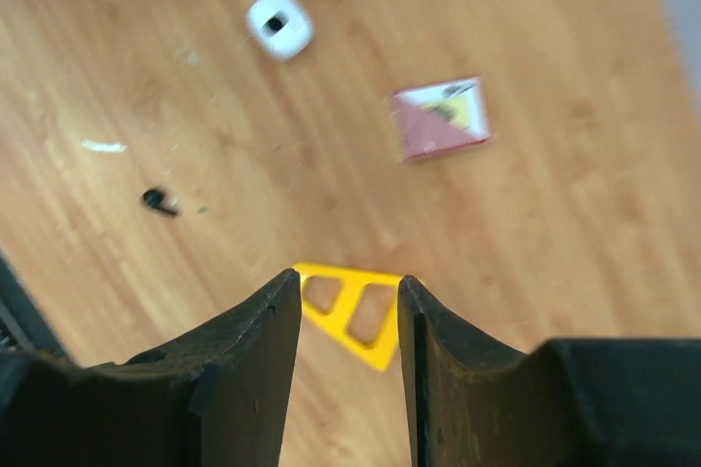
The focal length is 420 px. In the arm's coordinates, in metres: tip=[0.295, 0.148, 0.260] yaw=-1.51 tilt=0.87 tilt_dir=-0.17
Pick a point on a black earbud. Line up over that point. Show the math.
Black earbud: pixel (155, 195)
Going straight down, the gripper lands at: (293, 242)
Offset right in the picture ≈ -0.117 m
Offset up in the picture ≈ 0.044 m
Picture right, in the arm's axes = (cos(yaw), sin(yaw)) = (cos(-1.51), sin(-1.51)) = (0.061, -0.998)
Picture up, in the arm's axes = (-sin(yaw), cos(yaw)) = (0.998, 0.061)
Move = offset right * picture right + offset up * picture up = -0.117 * (0.061, -0.998) + 0.044 * (0.998, 0.061) = (0.037, 0.119) m
Goal = tip + move = (0.295, 0.148) + (0.037, 0.119) = (0.332, 0.267) m
Length of the move = sqrt(0.037^2 + 0.119^2) = 0.125 m
Lined up to begin with (within 0.02 m)? 0.125 >= 0.02, so no
